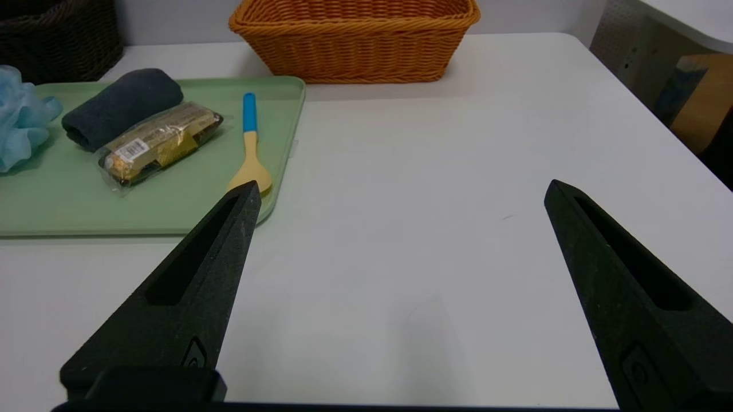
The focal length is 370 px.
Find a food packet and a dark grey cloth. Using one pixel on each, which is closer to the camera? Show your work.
Food packet: pixel (169, 135), depth ≈ 36.3 cm
Dark grey cloth: pixel (146, 92), depth ≈ 41.1 cm
Comparison: 36.3 < 41.1
Closer: food packet
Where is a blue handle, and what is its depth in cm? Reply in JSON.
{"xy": [250, 103], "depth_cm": 41.7}
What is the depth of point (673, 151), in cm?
36.4
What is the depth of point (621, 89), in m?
0.458
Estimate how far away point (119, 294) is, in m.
0.268
